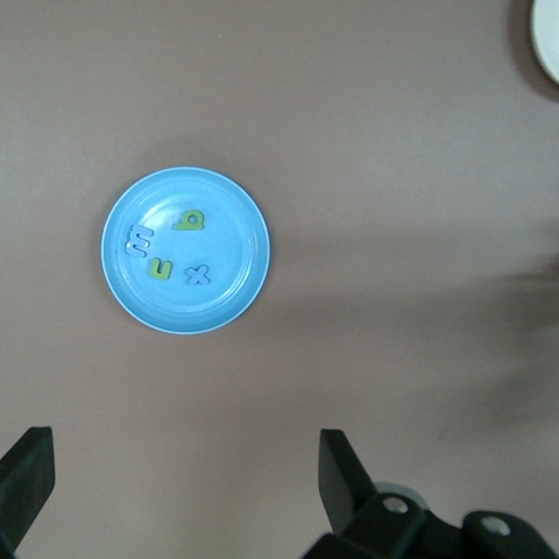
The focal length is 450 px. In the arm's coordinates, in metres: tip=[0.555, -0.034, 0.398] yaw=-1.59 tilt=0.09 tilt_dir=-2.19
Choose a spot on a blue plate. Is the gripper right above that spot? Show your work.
Blue plate: pixel (185, 243)
Going straight down, the gripper lands at: (182, 290)
Offset right in the picture ≈ 0.007 m
Offset up in the picture ≈ 0.058 m
Picture right, in the arm's axes = (cos(yaw), sin(yaw)) = (cos(-1.59), sin(-1.59)) = (-0.019, -1.000)
Picture up, in the arm's axes = (-sin(yaw), cos(yaw)) = (1.000, -0.019)
Move = offset right × picture right + offset up × picture up = 0.007 × (-0.019, -1.000) + 0.058 × (1.000, -0.019) = (0.058, -0.008) m
Target = tip + move = (0.555, -0.034) + (0.058, -0.008) = (0.613, -0.042) m
Distance to move = √(0.058² + (-0.008)²) = 0.059 m
Lined up (within 0.02 m)? 0.059 ≥ 0.02, so no
